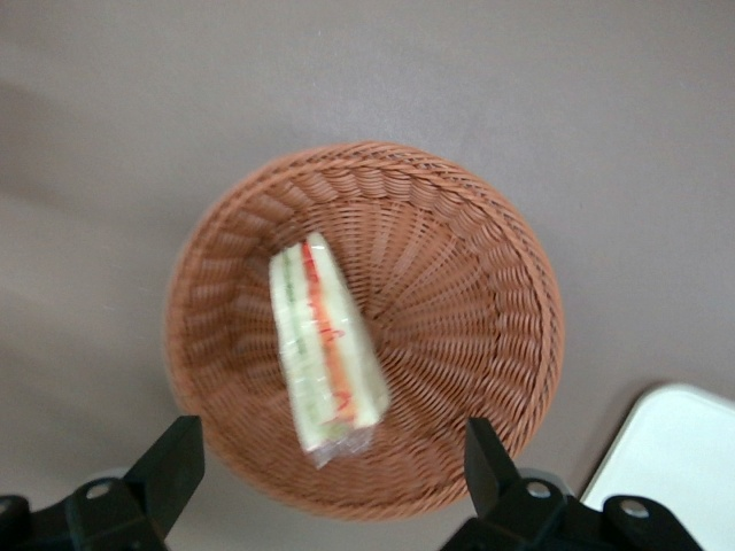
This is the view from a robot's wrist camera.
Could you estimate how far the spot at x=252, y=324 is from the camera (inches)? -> 14 inches
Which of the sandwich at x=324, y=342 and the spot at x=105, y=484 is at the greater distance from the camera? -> the sandwich at x=324, y=342
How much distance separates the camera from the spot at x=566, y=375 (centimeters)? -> 38 centimeters
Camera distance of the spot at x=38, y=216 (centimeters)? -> 37 centimeters
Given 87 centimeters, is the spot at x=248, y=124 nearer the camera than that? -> yes
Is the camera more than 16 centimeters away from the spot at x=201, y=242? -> yes
